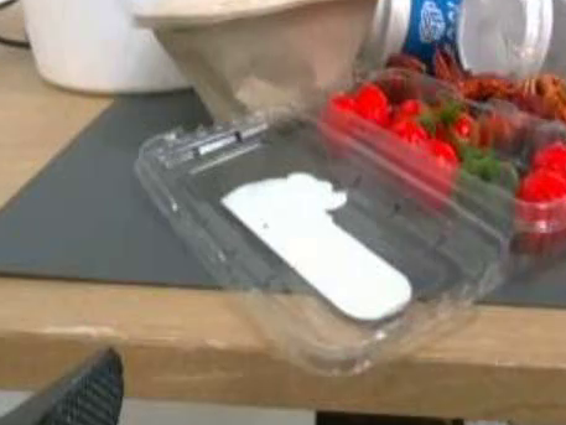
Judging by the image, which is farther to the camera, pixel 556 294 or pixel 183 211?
pixel 183 211

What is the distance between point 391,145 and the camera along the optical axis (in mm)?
310

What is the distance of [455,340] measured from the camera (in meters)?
0.23

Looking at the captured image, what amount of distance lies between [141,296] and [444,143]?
0.597 ft

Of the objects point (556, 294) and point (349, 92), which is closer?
point (556, 294)

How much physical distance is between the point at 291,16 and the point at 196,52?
0.199 ft

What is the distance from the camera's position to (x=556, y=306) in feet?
0.81

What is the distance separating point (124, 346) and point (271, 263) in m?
0.07

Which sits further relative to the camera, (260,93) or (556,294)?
(260,93)

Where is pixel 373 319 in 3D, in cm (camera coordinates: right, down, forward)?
(3.6, 3.2, 23.4)

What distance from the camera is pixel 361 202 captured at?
300 millimetres

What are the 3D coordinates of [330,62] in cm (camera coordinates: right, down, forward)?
(3.3, -7.3, 40.9)

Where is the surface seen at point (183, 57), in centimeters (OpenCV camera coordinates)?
(-6.1, -7.2, 39.3)

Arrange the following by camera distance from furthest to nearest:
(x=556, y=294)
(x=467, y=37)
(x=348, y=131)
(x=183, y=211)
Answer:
(x=467, y=37) → (x=348, y=131) → (x=183, y=211) → (x=556, y=294)

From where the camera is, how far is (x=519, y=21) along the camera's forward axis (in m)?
0.46

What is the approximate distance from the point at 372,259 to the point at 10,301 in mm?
153

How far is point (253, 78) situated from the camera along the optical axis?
389 millimetres

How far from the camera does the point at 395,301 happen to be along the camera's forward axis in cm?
24.0

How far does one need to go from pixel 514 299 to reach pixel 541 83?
0.721 ft

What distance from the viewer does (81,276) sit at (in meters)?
0.27

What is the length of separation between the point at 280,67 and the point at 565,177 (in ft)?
0.59

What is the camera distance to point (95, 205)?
0.33 metres

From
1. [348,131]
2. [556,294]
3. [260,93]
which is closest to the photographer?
[556,294]
